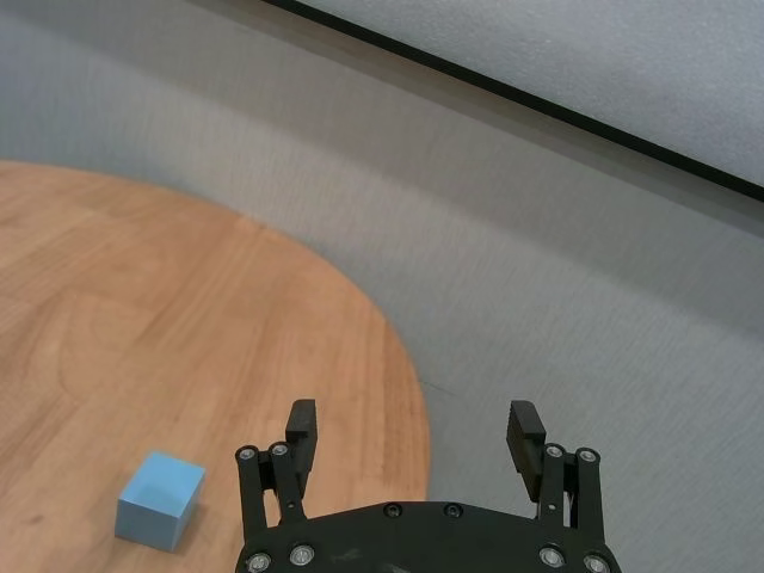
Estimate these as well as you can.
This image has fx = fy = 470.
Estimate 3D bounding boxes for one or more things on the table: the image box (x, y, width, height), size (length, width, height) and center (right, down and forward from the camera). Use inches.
blue cube: [115, 452, 90, 100], [1.3, 1.1, 1.2], [-4.4, 4.4, 9.3] in

